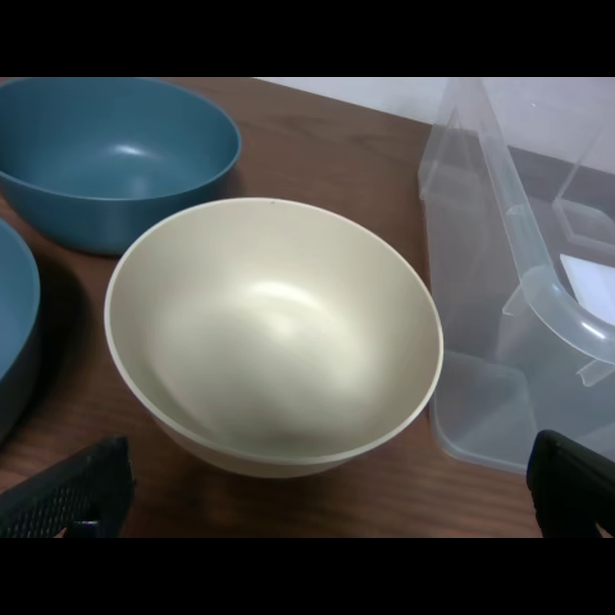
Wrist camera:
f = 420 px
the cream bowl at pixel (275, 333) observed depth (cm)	27.6
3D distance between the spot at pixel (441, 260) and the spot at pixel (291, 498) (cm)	20.6
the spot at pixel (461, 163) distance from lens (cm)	31.1
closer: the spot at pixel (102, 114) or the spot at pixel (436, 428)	spot at pixel (436, 428)
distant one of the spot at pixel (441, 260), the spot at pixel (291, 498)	spot at pixel (441, 260)
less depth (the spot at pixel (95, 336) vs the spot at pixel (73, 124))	spot at pixel (95, 336)
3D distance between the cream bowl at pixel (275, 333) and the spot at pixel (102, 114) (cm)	24.3
